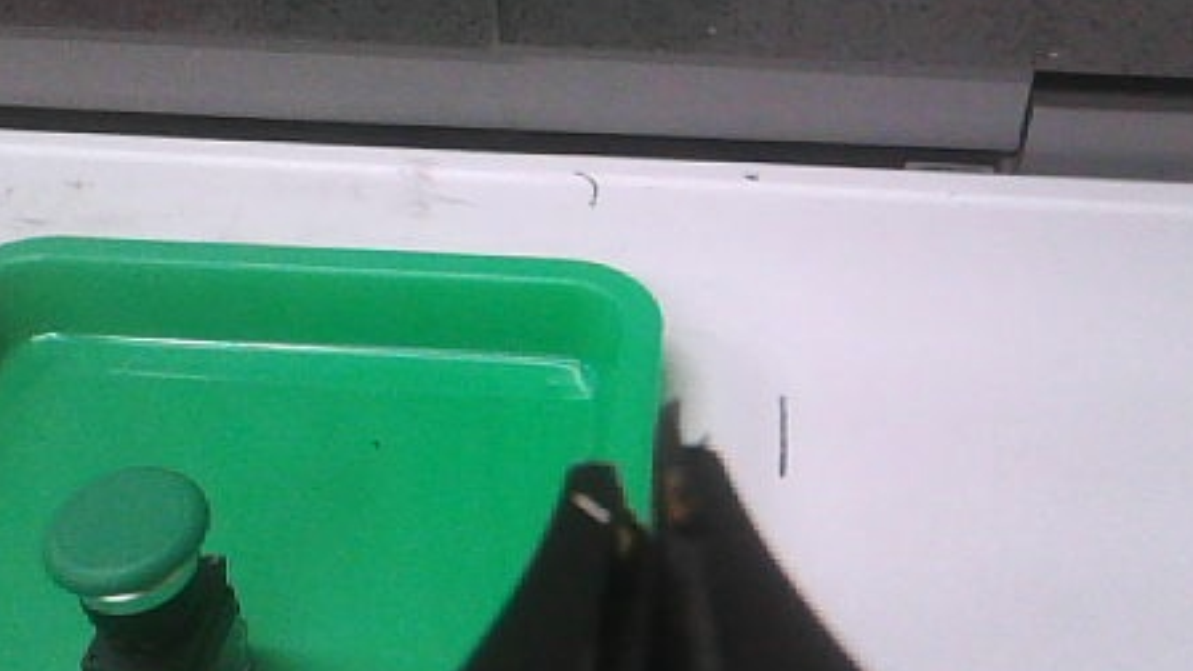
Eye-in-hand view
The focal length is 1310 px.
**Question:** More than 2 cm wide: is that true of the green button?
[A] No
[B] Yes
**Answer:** B

